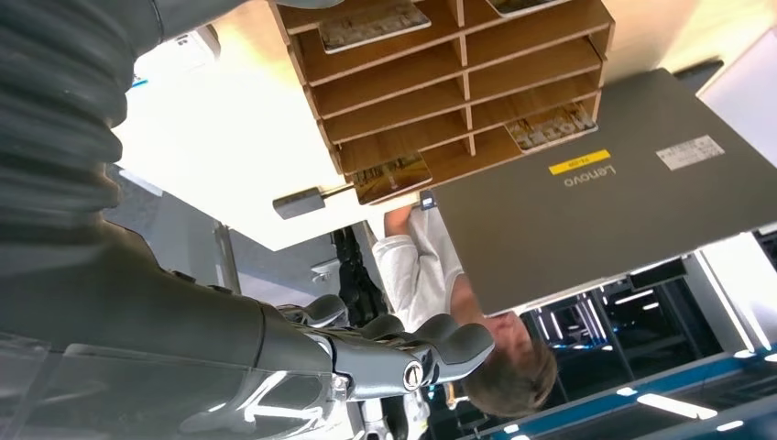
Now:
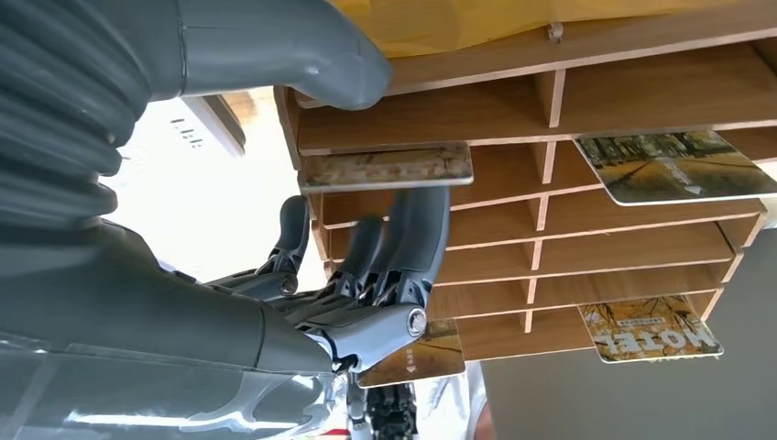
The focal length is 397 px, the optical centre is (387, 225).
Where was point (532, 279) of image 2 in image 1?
[467, 106]
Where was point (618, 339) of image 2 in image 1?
[532, 137]
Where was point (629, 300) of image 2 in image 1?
[539, 112]
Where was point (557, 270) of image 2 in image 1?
[483, 96]
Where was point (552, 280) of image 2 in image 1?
[482, 107]
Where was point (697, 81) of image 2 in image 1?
out of view
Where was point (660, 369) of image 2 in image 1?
[582, 186]
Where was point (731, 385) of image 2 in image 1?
[631, 184]
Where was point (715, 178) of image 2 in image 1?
out of view
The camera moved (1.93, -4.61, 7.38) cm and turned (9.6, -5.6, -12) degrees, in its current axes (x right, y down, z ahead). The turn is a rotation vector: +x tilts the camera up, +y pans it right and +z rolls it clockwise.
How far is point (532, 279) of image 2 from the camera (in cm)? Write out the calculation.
Match in image 1: (467, 106)
Lens distortion: small
Corrected for the turn = (467, 106) rotated by (-9.6, 5.6, 12) degrees = (521, 196)
Disparity in y = 196 - 279 = -83 px
Pixels from centre = 196 - 225 = -29 px
Depth = (focal length · move down - pixels from centre · move ahead) / disparity = (397 · (-4.61) - (-29) · 7.38) / (-83) = (-1830.17 - (-214.02)) / (-83) = -1616.15 / (-83) = 19.5 cm
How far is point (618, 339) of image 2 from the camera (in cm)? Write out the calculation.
Match in image 1: (532, 137)
Lens distortion: small
Corrected for the turn = (532, 137) rotated by (-9.6, 5.6, 12) degrees = (583, 239)
Disparity in y = 239 - 339 = -100 px
Pixels from centre = 239 - 225 = 14 px
Depth = (focal length · move down - pixels from centre · move ahead) / disparity = (397 · (-4.61) - 14 · 7.38) / (-100) = (-1830.17 - 103.32) / (-100) = -1933.49 / (-100) = 19.3 cm
